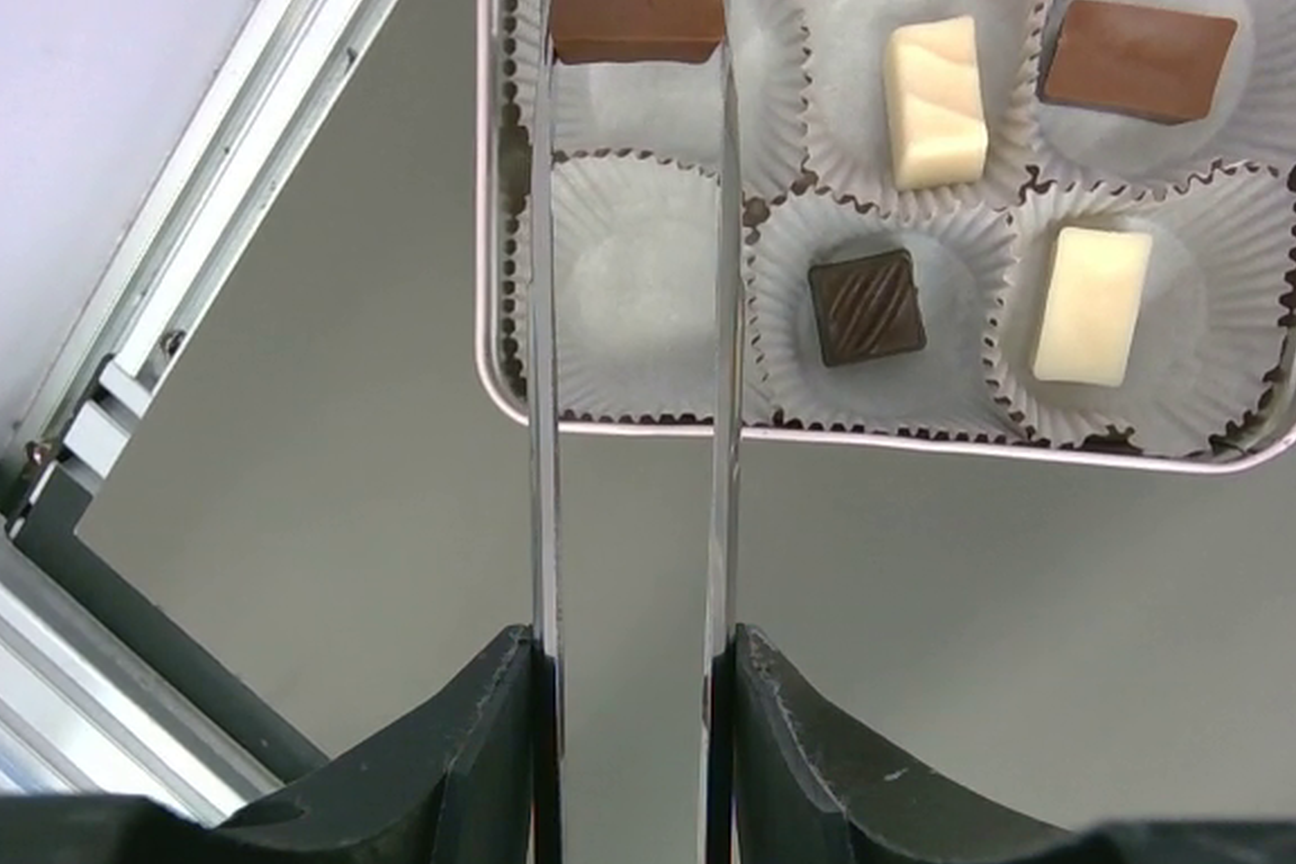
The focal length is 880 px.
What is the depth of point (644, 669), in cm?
28.1
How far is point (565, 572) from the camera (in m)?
0.278
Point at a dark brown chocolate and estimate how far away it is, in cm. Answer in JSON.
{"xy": [1128, 59], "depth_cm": 19.7}
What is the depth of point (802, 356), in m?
0.234
